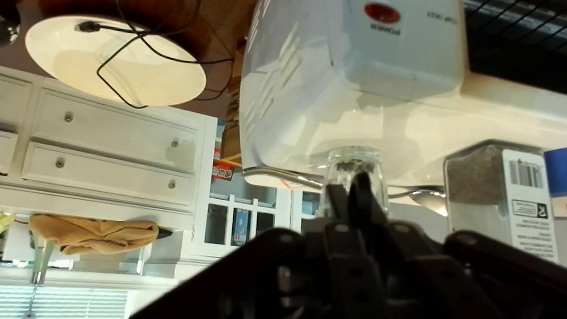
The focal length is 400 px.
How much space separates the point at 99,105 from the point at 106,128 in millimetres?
91

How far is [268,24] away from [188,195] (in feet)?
4.79

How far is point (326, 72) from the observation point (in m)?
0.19

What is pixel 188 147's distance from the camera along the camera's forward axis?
172.7cm

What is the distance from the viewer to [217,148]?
1.86 meters

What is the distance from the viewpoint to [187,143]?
172.7 cm

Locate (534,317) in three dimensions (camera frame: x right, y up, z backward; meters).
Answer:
(0.065, -0.041, -0.103)

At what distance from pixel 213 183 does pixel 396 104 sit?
174.0cm

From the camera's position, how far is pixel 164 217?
160.8 centimetres

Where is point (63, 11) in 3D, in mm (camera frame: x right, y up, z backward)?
(-255, 172, -459)

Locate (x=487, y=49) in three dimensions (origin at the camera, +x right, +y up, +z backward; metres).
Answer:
(0.197, 0.106, -0.390)

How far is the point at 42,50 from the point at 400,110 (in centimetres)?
47.4

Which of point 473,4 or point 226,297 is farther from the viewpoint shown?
point 473,4

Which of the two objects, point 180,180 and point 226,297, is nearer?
point 226,297

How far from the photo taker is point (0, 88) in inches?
52.39

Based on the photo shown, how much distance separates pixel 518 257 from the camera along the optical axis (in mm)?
113

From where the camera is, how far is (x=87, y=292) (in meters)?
1.66

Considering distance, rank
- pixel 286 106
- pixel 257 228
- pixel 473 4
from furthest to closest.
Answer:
pixel 257 228 > pixel 473 4 > pixel 286 106

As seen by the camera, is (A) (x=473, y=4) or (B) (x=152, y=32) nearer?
(A) (x=473, y=4)

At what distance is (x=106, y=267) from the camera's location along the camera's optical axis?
5.943ft

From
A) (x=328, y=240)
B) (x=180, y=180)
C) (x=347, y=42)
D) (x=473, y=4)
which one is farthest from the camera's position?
(x=180, y=180)

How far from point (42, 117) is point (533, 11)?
4.927 ft

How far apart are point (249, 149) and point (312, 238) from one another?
207 millimetres
